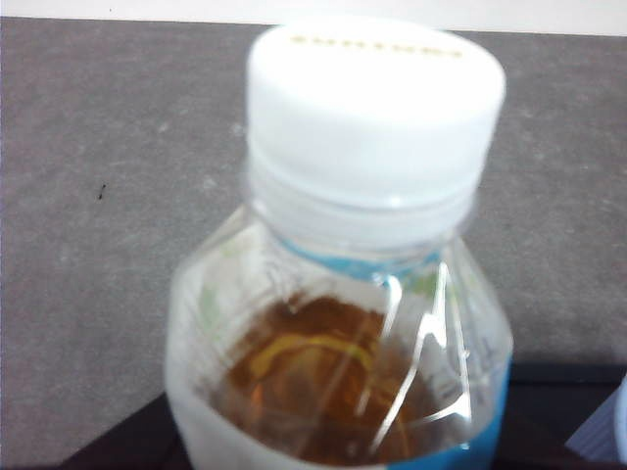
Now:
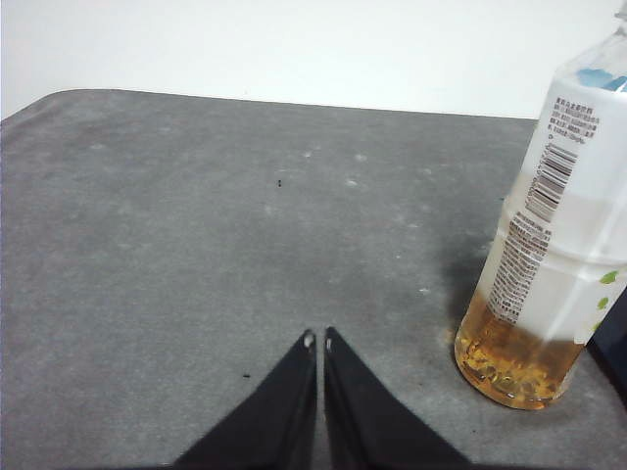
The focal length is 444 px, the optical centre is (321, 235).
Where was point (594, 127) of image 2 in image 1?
out of view
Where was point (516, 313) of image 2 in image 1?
out of view
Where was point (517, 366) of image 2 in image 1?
out of view
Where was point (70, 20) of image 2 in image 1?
out of view
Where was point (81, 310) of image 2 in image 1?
out of view
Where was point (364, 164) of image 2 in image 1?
[240, 143]
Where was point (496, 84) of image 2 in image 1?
out of view
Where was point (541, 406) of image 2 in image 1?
out of view
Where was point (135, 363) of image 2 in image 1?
out of view
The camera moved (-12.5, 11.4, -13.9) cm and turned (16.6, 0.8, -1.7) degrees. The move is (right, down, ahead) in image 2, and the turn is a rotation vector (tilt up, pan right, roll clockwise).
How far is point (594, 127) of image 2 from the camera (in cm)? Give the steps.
Same point in image 1: out of view, so can't triangulate
Depth: about 17.0 cm
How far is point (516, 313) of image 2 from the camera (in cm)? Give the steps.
Same point in image 1: out of view, so can't triangulate
Depth: about 22.4 cm
